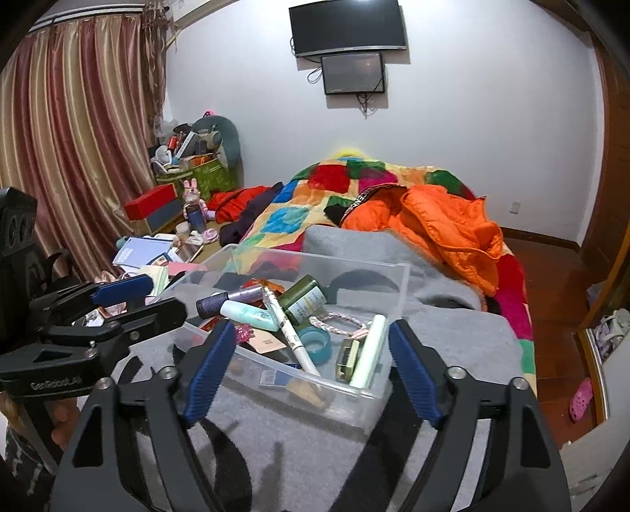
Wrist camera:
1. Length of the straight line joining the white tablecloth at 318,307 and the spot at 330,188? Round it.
There isn't a white tablecloth in this view.
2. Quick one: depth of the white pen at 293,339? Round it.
0.23 metres.
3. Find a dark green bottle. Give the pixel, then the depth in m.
305,297, 0.27 metres
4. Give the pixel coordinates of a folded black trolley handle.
This image doesn't seem to have a folded black trolley handle in it.
